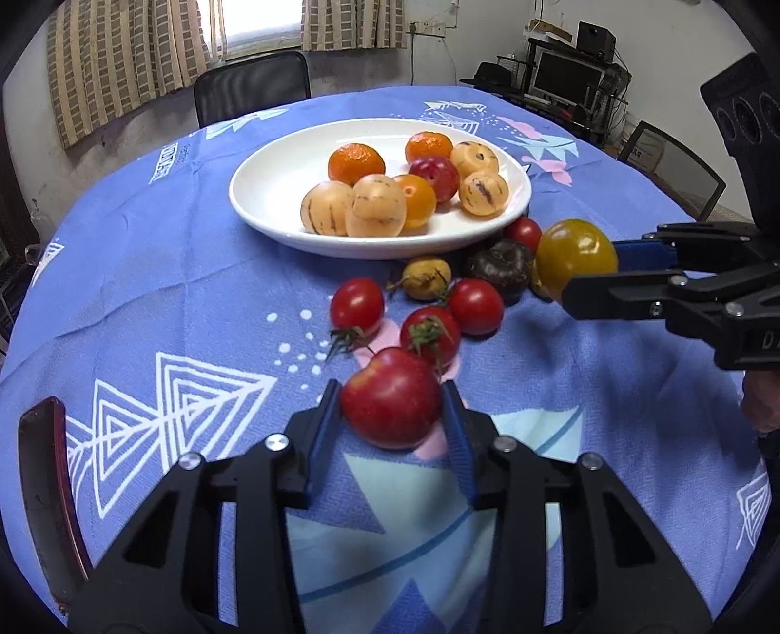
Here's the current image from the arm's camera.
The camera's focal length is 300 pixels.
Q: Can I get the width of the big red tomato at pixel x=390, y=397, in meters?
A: 0.039 m
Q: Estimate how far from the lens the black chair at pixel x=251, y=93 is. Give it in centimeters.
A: 77.3 cm
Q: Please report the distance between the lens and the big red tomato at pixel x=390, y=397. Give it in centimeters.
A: 10.2 cm
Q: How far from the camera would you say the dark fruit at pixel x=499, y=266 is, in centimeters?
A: 16.6 cm
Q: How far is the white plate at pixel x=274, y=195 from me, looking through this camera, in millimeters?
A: 233 mm
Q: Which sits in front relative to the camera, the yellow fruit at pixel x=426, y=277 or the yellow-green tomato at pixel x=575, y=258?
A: The yellow-green tomato
